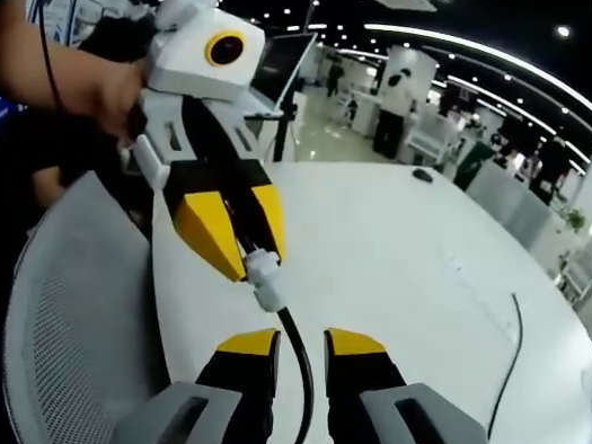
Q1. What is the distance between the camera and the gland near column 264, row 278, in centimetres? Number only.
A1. 11

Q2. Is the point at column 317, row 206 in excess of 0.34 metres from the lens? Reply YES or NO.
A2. YES

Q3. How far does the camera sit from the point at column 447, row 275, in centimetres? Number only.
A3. 45

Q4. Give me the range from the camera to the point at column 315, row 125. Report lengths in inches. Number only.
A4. 151

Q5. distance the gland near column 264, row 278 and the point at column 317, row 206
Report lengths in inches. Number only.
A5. 17

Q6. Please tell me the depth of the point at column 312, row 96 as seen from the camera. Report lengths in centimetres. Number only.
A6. 478

